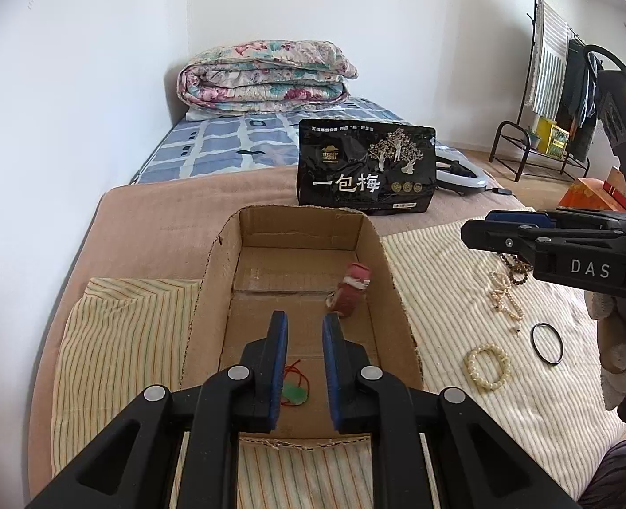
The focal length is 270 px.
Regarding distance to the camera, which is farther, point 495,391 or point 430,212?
point 430,212

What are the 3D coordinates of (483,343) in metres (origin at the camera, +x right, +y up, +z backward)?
(0.204, -0.106, -0.266)

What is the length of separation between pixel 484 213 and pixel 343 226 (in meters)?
0.355

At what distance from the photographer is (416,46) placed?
1.300 meters

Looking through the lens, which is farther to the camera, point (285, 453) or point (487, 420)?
point (285, 453)

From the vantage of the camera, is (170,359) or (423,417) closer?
(423,417)

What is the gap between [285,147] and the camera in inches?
26.97

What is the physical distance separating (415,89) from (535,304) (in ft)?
5.688

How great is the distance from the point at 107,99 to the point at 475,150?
244.2 cm

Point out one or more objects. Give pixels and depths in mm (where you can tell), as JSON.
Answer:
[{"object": "pearl string", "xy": [504, 295]}, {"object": "black ring", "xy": [546, 337]}, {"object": "clothes rack", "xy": [524, 98]}, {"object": "folded floral quilt", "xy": [263, 78], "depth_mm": 917}, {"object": "open cardboard box", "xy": [214, 282], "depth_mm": 255}, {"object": "red-strapped watch", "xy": [349, 289], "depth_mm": 254}]

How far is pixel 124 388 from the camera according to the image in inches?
7.76

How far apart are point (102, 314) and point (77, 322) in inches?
1.66

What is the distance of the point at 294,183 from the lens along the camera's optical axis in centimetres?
50.8

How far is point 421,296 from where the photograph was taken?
319 mm

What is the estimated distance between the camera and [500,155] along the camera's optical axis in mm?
1852

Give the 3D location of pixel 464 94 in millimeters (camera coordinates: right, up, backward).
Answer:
(1160, 1196, -1567)

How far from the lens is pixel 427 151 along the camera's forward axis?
416 mm

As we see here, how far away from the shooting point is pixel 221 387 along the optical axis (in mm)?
67
